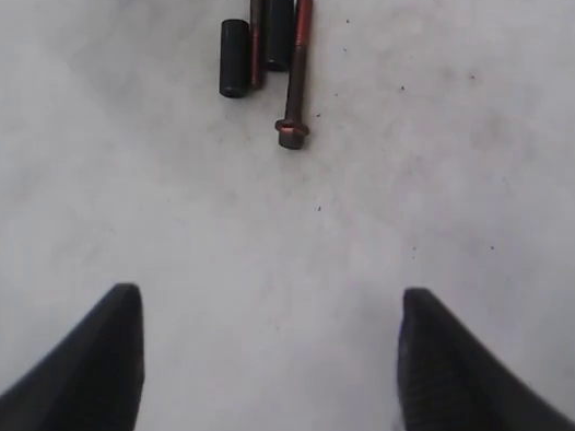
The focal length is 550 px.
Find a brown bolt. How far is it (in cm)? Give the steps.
Location: (292, 129)
Edge pixels: (291, 149), (296, 0)
Apparent span = √((296 − 291)² + (149 − 0)²) = 149 px
Real span ≈ 7.4 cm
Distance from the camera = focal length × real span / apparent span = 550 × 7.4 / 149 = 27.3 cm
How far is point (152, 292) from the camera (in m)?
0.286
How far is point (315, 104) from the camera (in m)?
0.267
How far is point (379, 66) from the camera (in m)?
0.259
